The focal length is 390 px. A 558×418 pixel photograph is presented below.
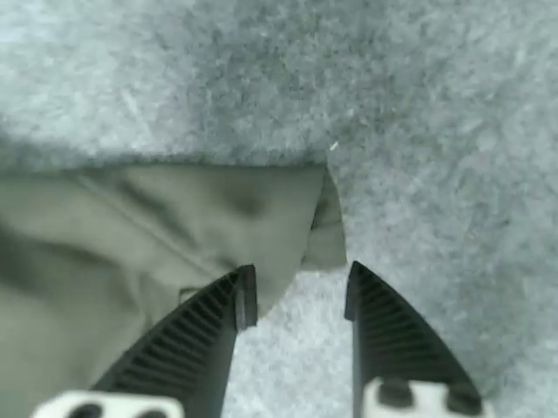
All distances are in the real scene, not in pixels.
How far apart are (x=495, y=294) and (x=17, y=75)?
200mm

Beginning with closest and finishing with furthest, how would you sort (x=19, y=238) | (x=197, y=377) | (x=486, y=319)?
(x=197, y=377), (x=19, y=238), (x=486, y=319)

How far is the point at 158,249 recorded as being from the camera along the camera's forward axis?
145 mm

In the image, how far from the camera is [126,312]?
0.150 m

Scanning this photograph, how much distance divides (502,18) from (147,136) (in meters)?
0.127

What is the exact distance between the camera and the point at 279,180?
141 millimetres

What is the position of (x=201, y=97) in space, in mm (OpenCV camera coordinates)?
(-27, -40, 140)

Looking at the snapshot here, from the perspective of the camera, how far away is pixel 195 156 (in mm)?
146

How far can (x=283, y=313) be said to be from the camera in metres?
0.167

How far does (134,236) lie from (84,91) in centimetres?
5.5

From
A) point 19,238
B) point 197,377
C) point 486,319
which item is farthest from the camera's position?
point 486,319

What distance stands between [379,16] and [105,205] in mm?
112

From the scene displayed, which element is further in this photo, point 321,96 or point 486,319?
point 486,319

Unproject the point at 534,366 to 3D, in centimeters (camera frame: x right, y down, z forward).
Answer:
(11.2, 6.8, 17.1)

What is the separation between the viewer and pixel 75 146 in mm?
147

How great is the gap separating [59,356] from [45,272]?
0.099 ft

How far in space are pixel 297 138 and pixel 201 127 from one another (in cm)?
3.5

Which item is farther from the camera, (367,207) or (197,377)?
(367,207)

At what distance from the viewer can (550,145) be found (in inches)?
5.54

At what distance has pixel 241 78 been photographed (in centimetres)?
13.7

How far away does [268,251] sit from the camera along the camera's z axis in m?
0.147

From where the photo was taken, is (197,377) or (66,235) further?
(66,235)

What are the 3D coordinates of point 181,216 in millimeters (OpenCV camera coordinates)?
(-35, 2, 144)
